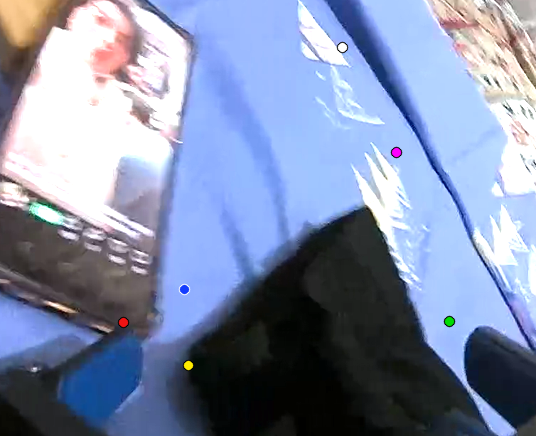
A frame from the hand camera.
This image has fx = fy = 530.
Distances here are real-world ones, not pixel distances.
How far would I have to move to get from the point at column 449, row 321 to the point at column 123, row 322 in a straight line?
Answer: roughly 32.8 cm
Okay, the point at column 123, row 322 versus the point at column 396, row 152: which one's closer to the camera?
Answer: The point at column 123, row 322 is closest.
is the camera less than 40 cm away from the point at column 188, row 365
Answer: yes
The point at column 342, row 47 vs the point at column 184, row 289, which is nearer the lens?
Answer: The point at column 184, row 289 is nearer the lens.
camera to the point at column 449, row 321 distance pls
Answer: It's roughly 42.0 cm from the lens.
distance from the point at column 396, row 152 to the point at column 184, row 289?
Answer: I'd say 33.9 cm.
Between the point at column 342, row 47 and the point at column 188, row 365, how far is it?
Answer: About 40.6 cm.
